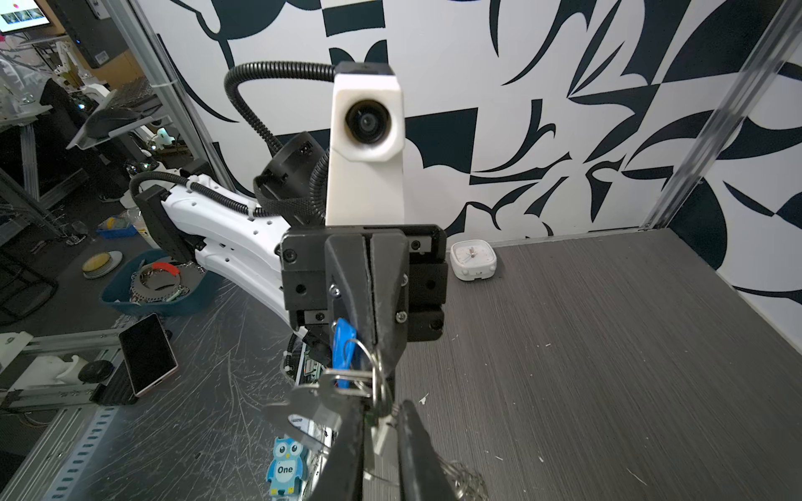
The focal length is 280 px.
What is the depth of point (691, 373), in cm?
45.1
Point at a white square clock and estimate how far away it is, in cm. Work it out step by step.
Position in the image: (472, 254)
Opposite edges: (470, 240), (476, 278)
Span in the image = √((476 − 470)² + (278 − 240)²) = 38 px
True span ≈ 8.9 cm
Depth = focal length × true span ÷ span in the image = 280 × 8.9 ÷ 38 = 65.6 cm
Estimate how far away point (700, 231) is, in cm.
61.5
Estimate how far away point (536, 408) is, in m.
0.442
